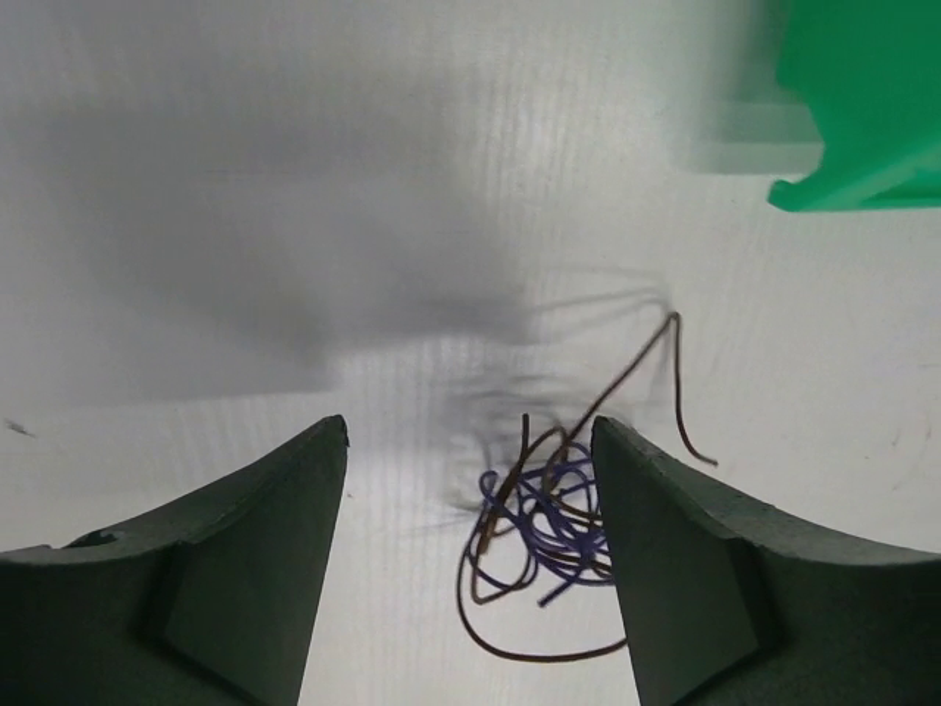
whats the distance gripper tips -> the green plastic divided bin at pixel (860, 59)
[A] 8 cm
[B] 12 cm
[B]
